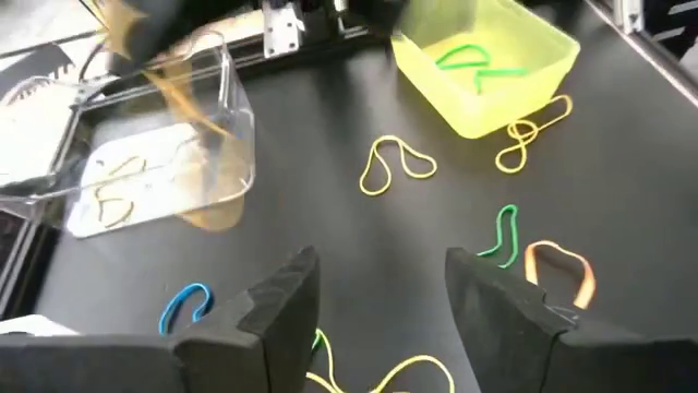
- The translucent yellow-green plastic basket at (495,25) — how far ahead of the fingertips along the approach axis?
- 15 inches
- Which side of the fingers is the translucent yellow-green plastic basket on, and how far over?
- Right 6 inches
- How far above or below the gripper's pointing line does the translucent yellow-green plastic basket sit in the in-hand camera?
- Up 4 inches
